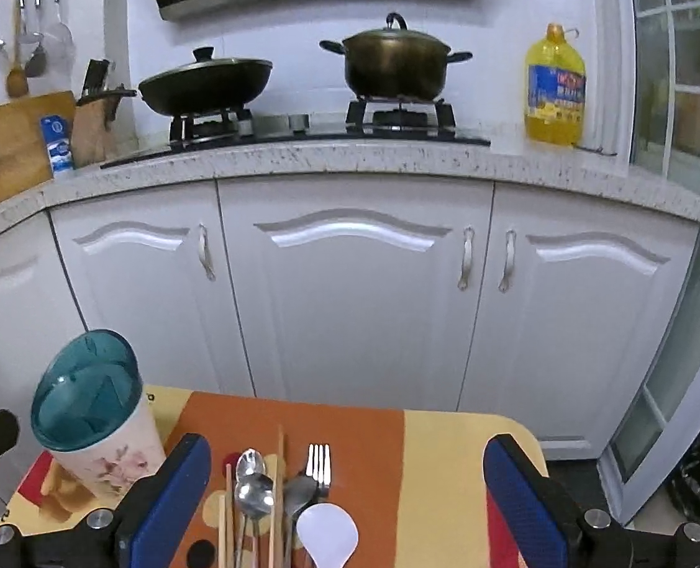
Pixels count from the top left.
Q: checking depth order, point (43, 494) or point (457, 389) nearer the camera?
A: The nearer one is point (43, 494).
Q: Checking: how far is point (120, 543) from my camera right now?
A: Looks like 5.7 centimeters.
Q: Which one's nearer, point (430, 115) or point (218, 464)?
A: That would be point (218, 464).
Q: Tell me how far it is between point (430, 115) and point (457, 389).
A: They're about 60.7 centimeters apart.
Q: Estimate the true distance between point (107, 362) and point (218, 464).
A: Around 15.5 centimeters.
